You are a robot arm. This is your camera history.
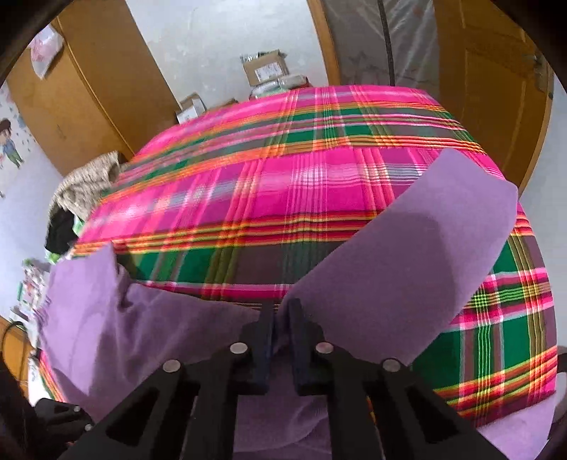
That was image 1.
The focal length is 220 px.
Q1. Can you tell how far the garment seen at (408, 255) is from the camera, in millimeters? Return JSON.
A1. {"estimate_mm": 129}

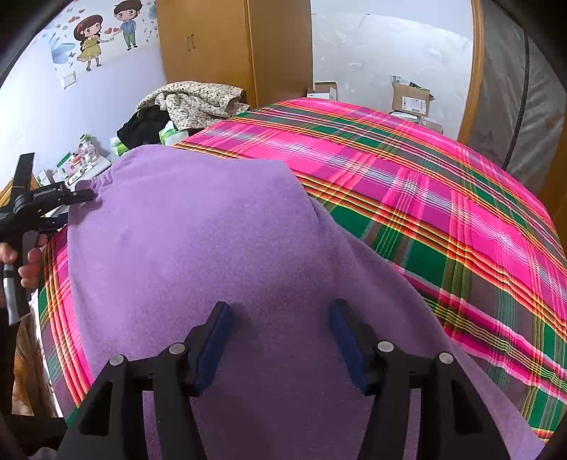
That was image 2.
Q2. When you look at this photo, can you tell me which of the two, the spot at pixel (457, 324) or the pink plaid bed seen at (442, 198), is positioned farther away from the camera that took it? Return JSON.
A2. {"estimate": "pink plaid bed seen at (442, 198)"}

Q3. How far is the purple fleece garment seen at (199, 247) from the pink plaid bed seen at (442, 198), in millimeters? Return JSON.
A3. {"estimate_mm": 260}

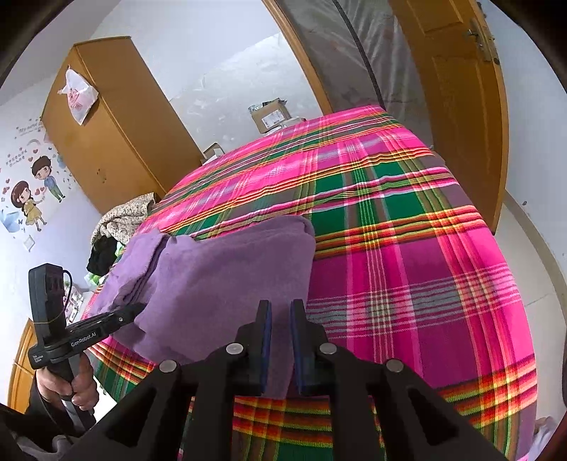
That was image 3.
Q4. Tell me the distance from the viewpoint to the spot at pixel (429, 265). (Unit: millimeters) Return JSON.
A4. {"estimate_mm": 131}

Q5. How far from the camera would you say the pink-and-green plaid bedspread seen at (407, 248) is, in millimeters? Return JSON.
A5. {"estimate_mm": 150}

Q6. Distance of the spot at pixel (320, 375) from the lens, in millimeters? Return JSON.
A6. {"estimate_mm": 69}

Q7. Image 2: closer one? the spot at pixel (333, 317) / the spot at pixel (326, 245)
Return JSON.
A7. {"estimate": "spot at pixel (333, 317)"}

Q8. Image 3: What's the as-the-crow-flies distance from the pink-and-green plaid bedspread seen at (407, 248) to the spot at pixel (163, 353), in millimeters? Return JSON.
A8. {"estimate_mm": 232}

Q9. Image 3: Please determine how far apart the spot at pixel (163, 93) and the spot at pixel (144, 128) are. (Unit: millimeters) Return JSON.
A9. {"estimate_mm": 433}

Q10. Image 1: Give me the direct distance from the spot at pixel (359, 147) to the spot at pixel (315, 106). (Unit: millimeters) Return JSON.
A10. {"estimate_mm": 175}

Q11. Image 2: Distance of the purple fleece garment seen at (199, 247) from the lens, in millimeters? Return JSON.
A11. {"estimate_mm": 149}

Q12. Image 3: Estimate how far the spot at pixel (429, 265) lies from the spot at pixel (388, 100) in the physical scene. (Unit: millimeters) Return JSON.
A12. {"estimate_mm": 1726}

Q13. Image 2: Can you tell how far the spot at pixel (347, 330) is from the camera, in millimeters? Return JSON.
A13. {"estimate_mm": 84}

